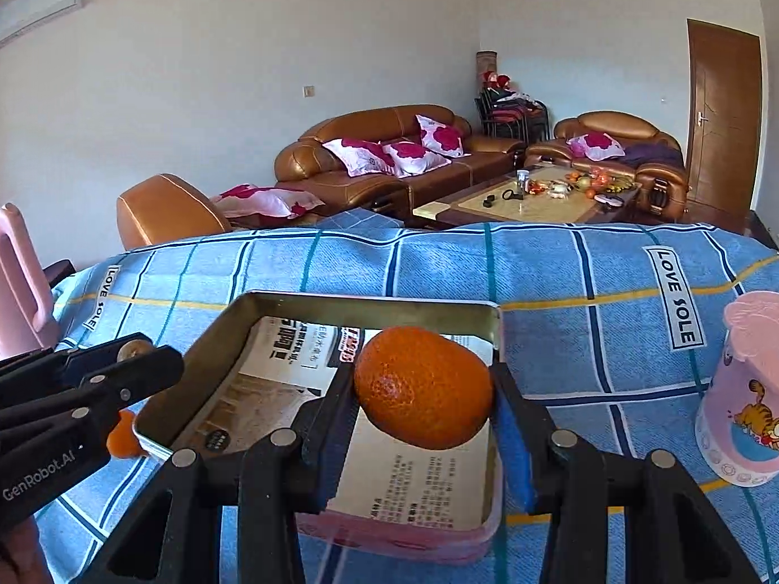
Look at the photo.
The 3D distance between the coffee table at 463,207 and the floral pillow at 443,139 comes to 1613 mm.
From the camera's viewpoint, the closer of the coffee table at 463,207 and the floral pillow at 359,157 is the coffee table.
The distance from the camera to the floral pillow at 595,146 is 2740 mm.
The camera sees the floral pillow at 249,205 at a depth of 1317 mm.
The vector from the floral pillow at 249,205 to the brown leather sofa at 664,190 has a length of 2957 mm.
